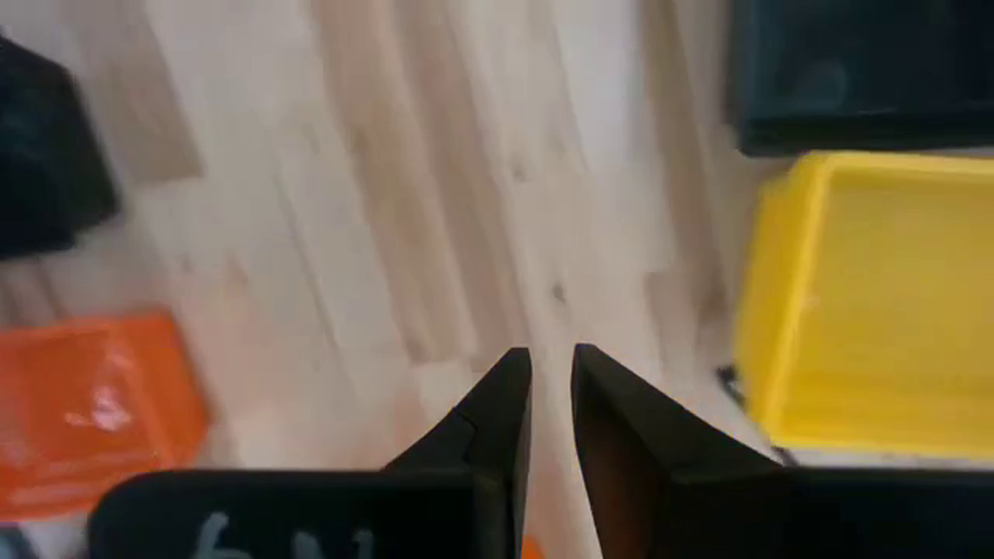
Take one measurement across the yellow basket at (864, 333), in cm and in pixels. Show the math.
True size ≈ 11.4 cm
Opposite edges: (862, 449), (874, 154)
Size in pixels = √((874 - 862)² + (449 - 154)²) = 295 px
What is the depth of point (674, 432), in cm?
6.7
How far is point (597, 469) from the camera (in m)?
0.084
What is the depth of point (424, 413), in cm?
33.4
